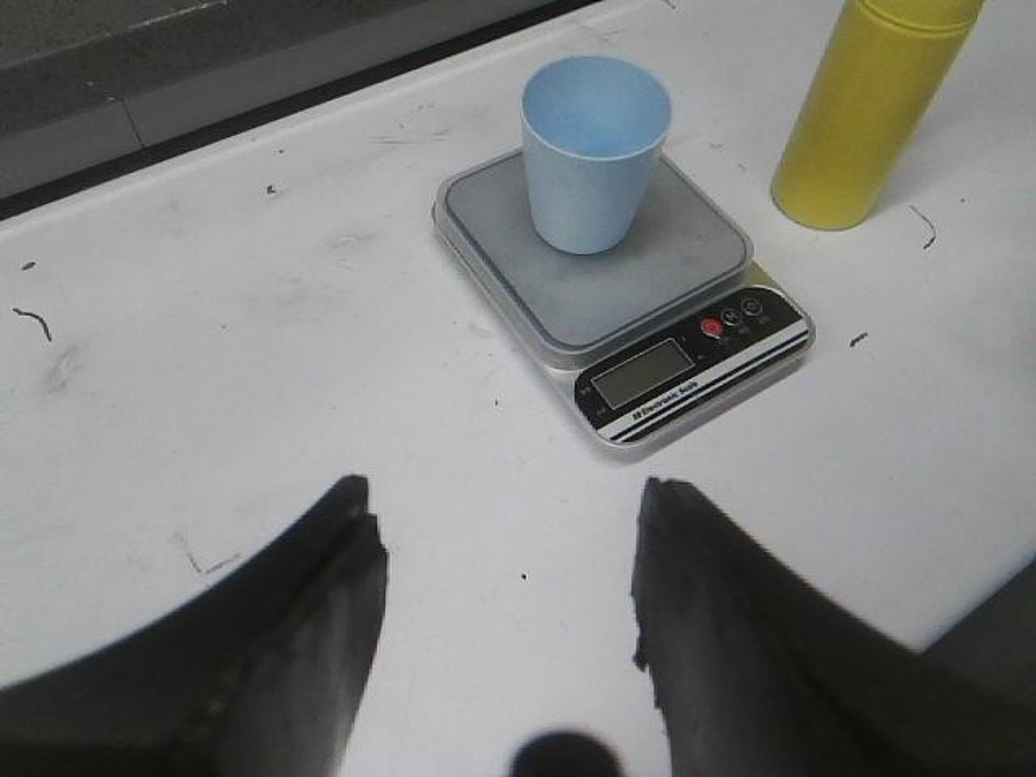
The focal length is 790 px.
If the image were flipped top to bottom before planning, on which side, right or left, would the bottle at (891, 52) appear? Right.
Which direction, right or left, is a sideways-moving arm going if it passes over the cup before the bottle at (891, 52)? Right.
